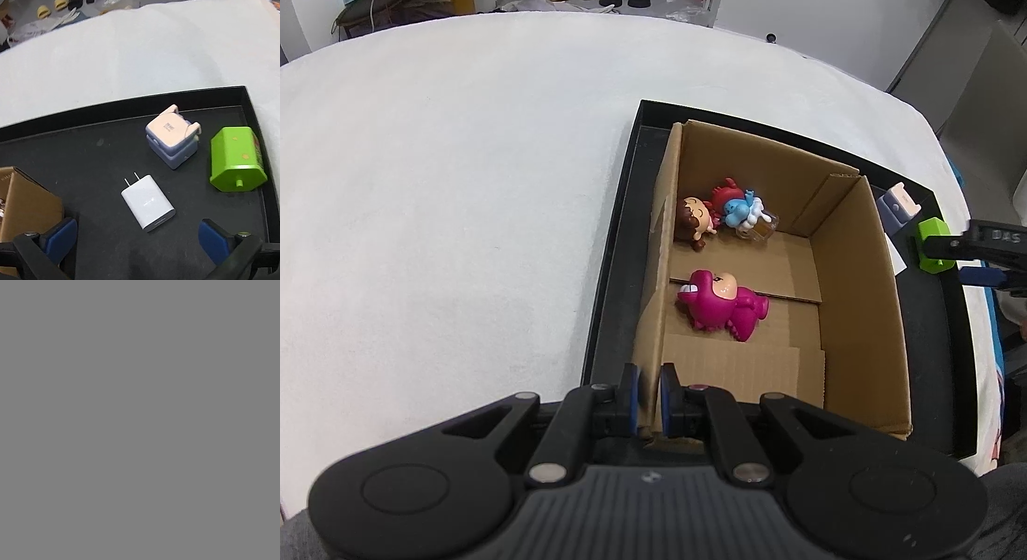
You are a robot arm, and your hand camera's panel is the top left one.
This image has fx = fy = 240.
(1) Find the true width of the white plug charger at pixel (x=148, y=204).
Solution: 36 millimeters
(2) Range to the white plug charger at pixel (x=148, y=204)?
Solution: 237 millimeters
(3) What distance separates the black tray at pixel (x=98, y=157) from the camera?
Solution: 301 millimeters
